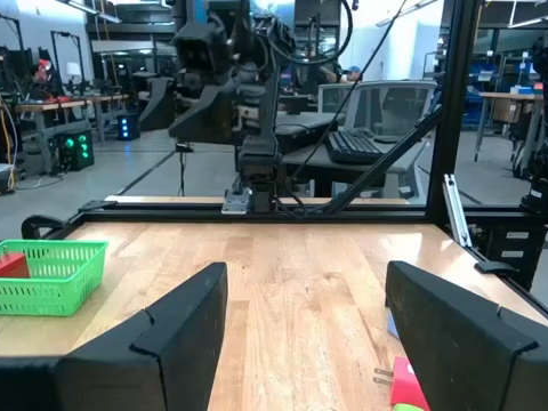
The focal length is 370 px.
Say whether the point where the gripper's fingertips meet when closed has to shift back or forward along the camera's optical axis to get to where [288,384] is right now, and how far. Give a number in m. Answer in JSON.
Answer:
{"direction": "forward", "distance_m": 0.246}

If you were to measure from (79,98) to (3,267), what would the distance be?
185.37 inches

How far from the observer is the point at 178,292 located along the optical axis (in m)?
0.08

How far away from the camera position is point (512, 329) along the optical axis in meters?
0.06

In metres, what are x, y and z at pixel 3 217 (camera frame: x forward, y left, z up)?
(3.064, 2.270, -0.101)

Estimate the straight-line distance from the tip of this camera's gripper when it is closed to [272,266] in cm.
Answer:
48.3

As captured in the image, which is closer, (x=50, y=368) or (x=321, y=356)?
(x=50, y=368)

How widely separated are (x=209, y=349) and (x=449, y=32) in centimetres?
75.4

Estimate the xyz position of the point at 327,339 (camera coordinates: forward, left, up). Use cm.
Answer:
(41.9, -6.0, -15.3)

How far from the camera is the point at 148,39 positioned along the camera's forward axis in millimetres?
5093

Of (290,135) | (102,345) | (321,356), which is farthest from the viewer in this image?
(290,135)

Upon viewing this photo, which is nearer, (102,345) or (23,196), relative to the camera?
(102,345)

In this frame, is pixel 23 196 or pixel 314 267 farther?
pixel 23 196

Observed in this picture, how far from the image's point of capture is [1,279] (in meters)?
0.42

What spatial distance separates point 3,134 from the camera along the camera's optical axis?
3933 mm

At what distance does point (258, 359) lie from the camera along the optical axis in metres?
0.39

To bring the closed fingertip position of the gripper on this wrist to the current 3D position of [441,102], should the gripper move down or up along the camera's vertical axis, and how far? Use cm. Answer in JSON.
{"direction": "up", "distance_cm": 21.6}

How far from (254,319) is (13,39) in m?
5.33

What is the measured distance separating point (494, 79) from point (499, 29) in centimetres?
57.7

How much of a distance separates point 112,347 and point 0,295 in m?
0.48

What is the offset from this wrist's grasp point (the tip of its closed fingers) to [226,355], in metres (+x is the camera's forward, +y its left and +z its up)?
(0.283, 0.060, -0.140)

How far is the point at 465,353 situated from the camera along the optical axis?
0.07 metres

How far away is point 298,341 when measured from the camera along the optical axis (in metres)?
0.42

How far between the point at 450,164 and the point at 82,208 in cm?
75.4

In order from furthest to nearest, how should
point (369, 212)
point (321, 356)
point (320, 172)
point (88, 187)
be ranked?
point (88, 187) → point (320, 172) → point (369, 212) → point (321, 356)

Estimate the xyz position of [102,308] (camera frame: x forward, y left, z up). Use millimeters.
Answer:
(468, 220, -132)

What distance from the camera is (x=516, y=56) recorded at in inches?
176.32
